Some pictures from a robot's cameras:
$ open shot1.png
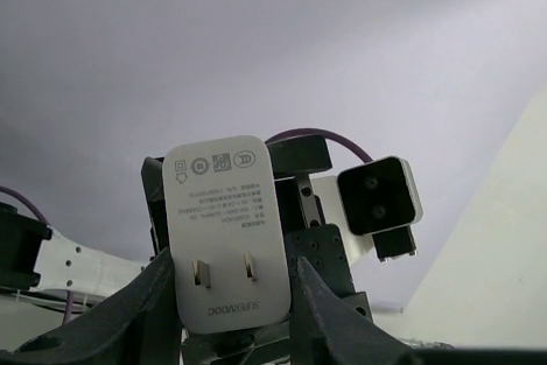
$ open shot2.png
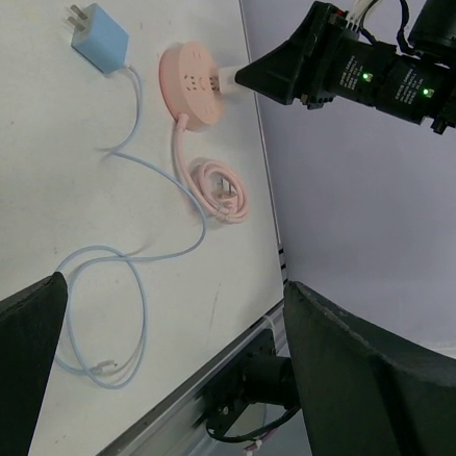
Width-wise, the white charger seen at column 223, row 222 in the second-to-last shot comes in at 3 centimetres.
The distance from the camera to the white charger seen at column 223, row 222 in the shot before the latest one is 13 centimetres.
